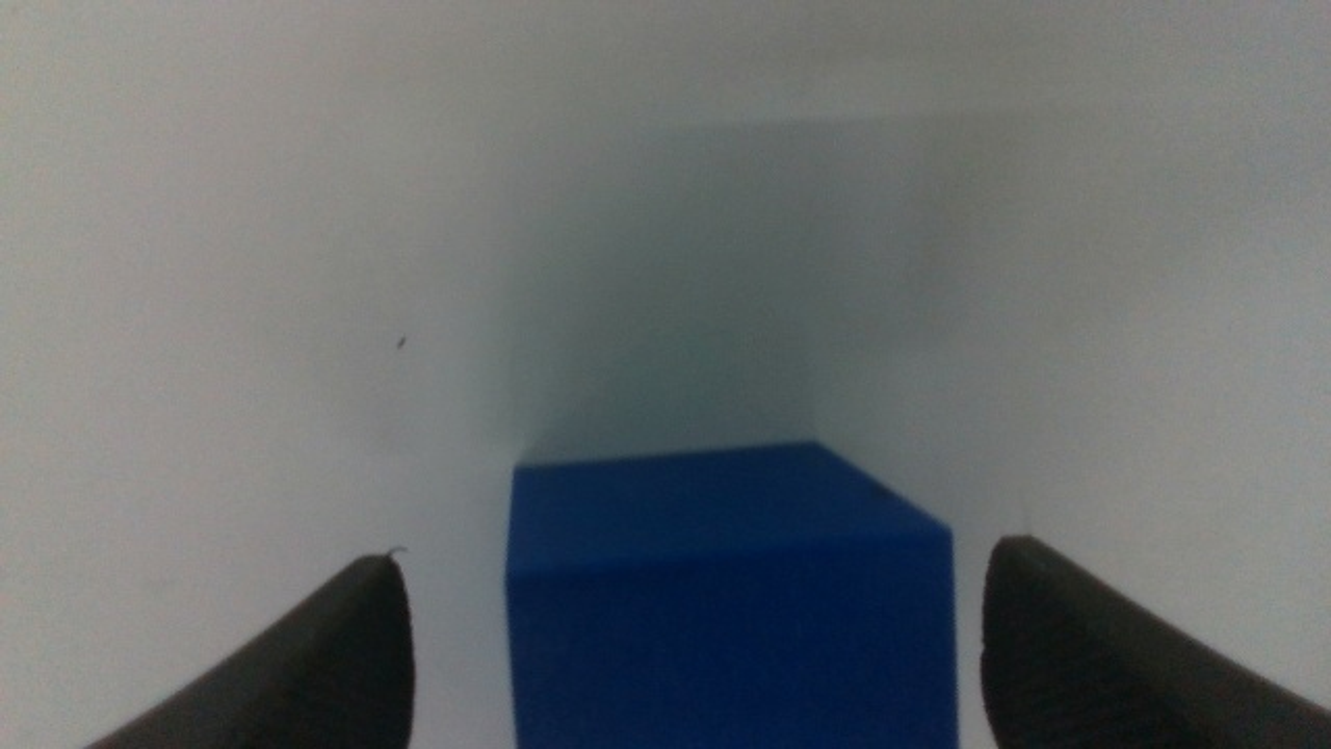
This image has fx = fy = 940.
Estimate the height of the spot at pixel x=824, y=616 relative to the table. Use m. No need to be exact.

0.05

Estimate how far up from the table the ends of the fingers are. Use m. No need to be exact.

0.04

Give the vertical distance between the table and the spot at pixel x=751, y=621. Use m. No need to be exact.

0.05

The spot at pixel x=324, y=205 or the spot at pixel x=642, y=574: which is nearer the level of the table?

spot at pixel x=324, y=205

